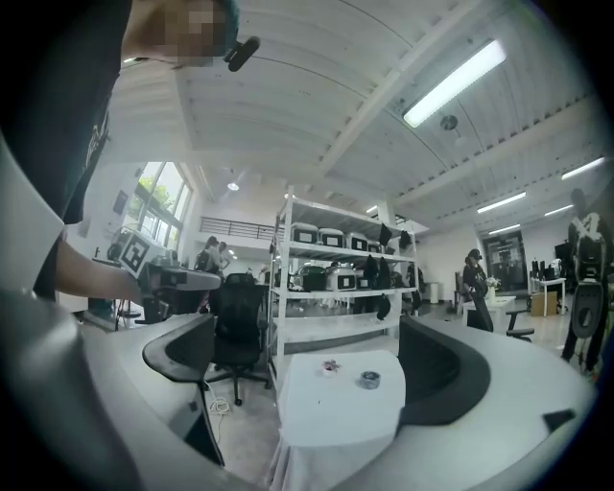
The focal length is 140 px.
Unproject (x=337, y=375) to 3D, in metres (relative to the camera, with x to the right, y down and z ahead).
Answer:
(0.149, 0.639, 0.577)

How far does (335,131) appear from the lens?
151.6 centimetres

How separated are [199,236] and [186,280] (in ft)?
22.723

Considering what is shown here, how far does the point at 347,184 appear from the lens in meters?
2.330

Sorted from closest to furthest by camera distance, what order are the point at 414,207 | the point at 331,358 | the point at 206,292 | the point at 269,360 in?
1. the point at 206,292
2. the point at 331,358
3. the point at 269,360
4. the point at 414,207

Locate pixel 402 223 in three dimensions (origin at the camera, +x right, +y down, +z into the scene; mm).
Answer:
(3749, -924, 5093)

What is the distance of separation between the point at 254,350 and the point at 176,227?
18.520ft

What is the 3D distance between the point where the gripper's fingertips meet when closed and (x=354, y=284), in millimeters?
1537

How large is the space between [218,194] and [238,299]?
20.572 feet

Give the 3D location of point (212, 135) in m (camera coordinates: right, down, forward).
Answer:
(-1.256, -1.482, 1.438)

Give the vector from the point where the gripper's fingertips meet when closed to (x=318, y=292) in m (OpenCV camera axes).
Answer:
(0.107, 0.337, 1.097)

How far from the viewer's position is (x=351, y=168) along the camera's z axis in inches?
83.88

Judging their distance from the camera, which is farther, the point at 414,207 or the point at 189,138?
the point at 414,207

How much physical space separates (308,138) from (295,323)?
2250 mm

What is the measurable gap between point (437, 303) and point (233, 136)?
6.915 meters

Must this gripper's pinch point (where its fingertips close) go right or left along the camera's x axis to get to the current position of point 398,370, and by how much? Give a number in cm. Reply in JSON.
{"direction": "right", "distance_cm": 48.0}

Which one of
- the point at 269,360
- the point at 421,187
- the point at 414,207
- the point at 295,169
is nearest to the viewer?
the point at 269,360

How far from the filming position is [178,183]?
3.942 meters

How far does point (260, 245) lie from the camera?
632.7cm

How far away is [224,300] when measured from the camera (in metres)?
1.333

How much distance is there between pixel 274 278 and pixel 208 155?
1.937 meters

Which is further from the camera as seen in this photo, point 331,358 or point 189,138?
point 189,138

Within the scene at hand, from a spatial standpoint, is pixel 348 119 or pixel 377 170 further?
pixel 377 170

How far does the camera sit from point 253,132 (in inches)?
59.49

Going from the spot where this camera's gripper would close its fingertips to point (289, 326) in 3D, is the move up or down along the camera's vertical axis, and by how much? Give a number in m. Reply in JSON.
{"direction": "down", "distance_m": 0.731}

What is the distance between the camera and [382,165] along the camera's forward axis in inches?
78.15

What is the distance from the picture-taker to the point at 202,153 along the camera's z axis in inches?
61.53
